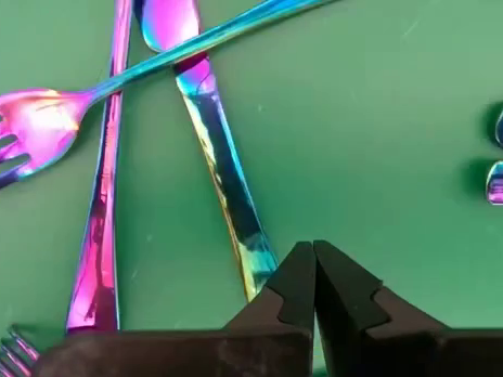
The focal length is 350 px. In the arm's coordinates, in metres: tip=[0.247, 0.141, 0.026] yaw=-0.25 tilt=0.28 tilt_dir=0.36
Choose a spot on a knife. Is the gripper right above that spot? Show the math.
Knife: at (216, 142)
Where the gripper would land: (285, 228)
Error right in the image: about -0.027 m
Error up in the image: about 0.036 m
Image right, in the arm's axes = (cos(yaw), sin(yaw)) = (cos(-0.25), sin(-0.25)) = (0.969, -0.247)
Image up, in the arm's axes = (-sin(yaw), cos(yaw)) = (0.247, 0.969)
Move = error right * image right + error up * image up = -0.027 * (0.969, -0.247) + 0.036 * (0.247, 0.969) = (-0.017, 0.042) m
Target = tip + move = (0.247, 0.141) + (-0.017, 0.042) = (0.230, 0.183) m
Length of the move = sqrt((-0.017)^2 + 0.042^2) = 0.045 m
Lined up (within 0.02 m)? 0.045 >= 0.02, so no
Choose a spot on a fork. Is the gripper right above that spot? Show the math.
Fork: at (20, 130)
Where the gripper would land: (285, 228)
Error right in the image: about -0.092 m
Error up in the image: about 0.041 m
Image right, in the arm's axes = (cos(yaw), sin(yaw)) = (cos(-0.25), sin(-0.25)) = (0.969, -0.247)
Image up, in the arm's axes = (-sin(yaw), cos(yaw)) = (0.247, 0.969)
Move = error right * image right + error up * image up = -0.092 * (0.969, -0.247) + 0.041 * (0.247, 0.969) = (-0.079, 0.062) m
Target = tip + move = (0.247, 0.141) + (-0.079, 0.062) = (0.168, 0.203) m
Length of the move = sqrt((-0.079)^2 + 0.062^2) = 0.100 m
Lined up (within 0.02 m)? 0.100 >= 0.02, so no
